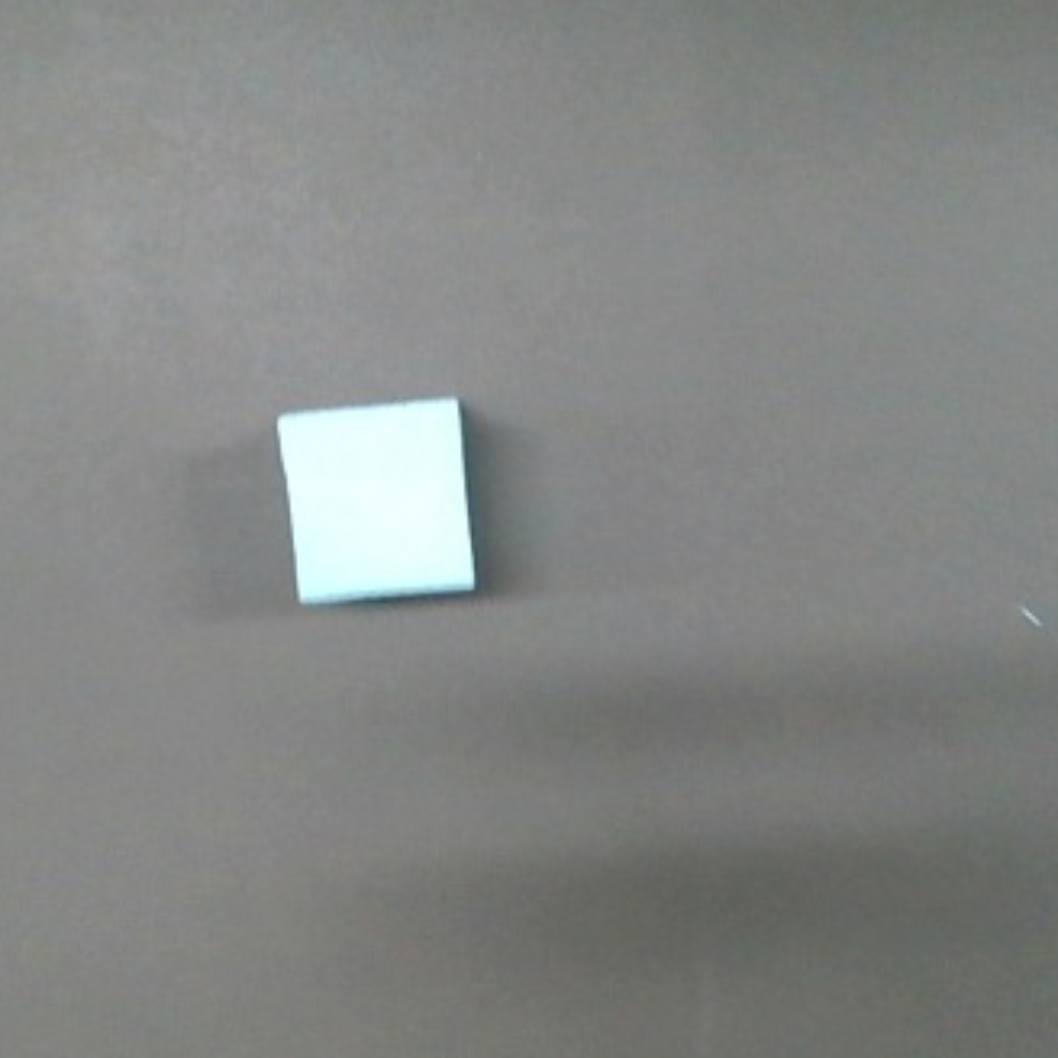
teleop here, will the light blue block fit between the pads at 30 millimetres open?
=> No
